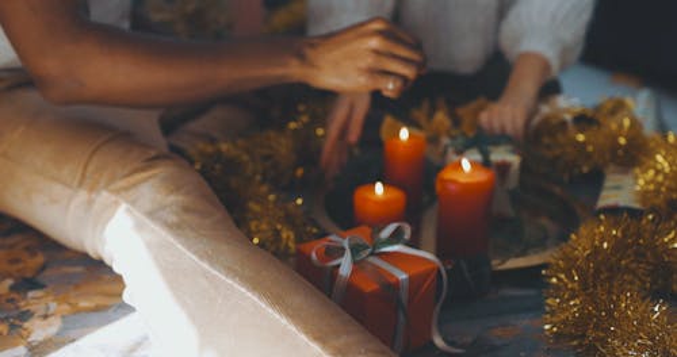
the red gift box actual length: 5.8 in
the red pillar candle located at (463, 208) overall length: 4.1 in
width of the red pillar candle located at (463, 208): 2.1 in
Euclidean the red pillar candle located at (463, 208)–the red gift box located at (379, 290): 7.1 in
